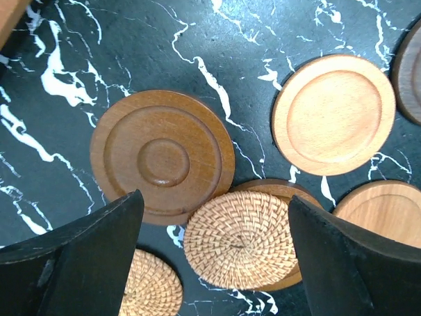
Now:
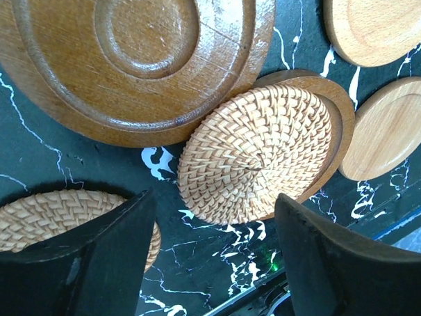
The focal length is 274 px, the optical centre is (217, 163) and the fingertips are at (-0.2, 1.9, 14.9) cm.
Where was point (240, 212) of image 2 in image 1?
[235, 279]
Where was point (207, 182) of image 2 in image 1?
[204, 252]
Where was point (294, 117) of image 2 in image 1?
[261, 211]
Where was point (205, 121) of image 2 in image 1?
[196, 212]
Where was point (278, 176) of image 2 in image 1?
[261, 254]
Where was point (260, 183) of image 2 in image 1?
[246, 258]
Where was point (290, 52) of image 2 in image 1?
[259, 168]
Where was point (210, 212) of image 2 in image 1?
[209, 275]
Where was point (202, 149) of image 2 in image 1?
[196, 229]
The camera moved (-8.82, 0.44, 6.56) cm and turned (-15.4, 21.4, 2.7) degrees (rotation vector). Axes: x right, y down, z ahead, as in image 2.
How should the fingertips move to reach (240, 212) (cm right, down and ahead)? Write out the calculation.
In image 1: (235, 279)
Lens distortion: small
With the camera's turn undone = (235, 279) rotated by (15.4, -21.4, -2.7) degrees = (136, 203)
Disparity in x = 136 − 240 = -104 px
Pixels from centre = 136 − 217 = -81 px
Depth = (focal length × move right − pixels from centre × move ahead) / disparity = (274 × (-8.82) − (-81) × 6.56) / (-104) = (-2416.68 − (-531.36)) / (-104) = -1885.32 / (-104) = 18.1 cm
Right of the camera = (x − centre x) × depth / focal length = (240 − 217) × 18.1 / 274 = 1.5 cm
Down from the camera = (y − centre y) × depth / focal length = (212 − 163) × 18.1 / 274 = 3.2 cm
Offset = (right, down, depth) − fingertips = (1.5, 3.2, 18.1) − (-0.2, 1.9, 14.9) = (1.7, 1.3, 3.2) cm
Between the fingers? no
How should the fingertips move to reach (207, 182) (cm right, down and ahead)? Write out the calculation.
In image 1: (204, 252)
Lens distortion: small
With the camera's turn undone = (204, 252) rotated by (15.4, -21.4, -2.7) degrees = (100, 182)
Disparity in x = 100 − 207 = -107 px
Pixels from centre = 100 − 217 = -117 px
Depth = (focal length × move right − pixels from centre × move ahead) / disparity = (274 × (-8.82) − (-117) × 6.56) / (-107) = (-2416.68 − (-767.52)) / (-107) = -1649.16 / (-107) = 15.4 cm
Right of the camera = (x − centre x) × depth / focal length = (207 − 217) × 15.4 / 274 = -0.6 cm
Down from the camera = (y − centre y) × depth / focal length = (182 − 163) × 15.4 / 274 = 1.1 cm
Offset = (right, down, depth) − fingertips = (-0.6, 1.1, 15.4) − (-0.2, 1.9, 14.9) = (-0.4, -0.8, 0.5) cm
Between the fingers? maybe
